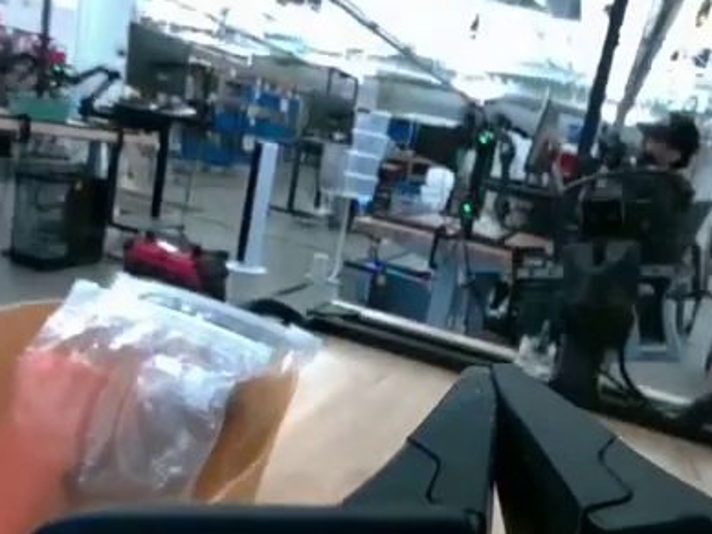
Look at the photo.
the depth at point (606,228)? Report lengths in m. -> 0.578 m
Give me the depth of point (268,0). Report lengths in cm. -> 551.0 cm
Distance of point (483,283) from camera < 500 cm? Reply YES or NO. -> YES
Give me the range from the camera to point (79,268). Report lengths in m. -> 3.940 m
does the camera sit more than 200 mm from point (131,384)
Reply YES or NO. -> YES
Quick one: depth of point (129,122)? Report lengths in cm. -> 454.8 cm
